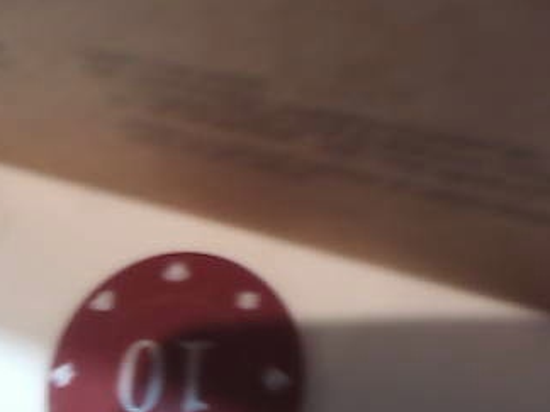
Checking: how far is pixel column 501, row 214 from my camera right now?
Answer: About 0.087 meters.
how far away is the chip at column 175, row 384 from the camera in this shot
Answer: The camera is 0.111 meters from the chip at column 175, row 384.
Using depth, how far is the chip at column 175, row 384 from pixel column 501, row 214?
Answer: They're about 0.052 meters apart.
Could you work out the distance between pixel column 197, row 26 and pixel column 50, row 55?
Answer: It comes to 0.025 meters.
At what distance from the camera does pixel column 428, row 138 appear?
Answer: Maybe 0.077 meters.
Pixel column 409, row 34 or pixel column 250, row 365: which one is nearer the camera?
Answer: Pixel column 409, row 34 is closer.
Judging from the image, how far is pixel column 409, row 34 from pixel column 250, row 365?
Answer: ~0.060 meters
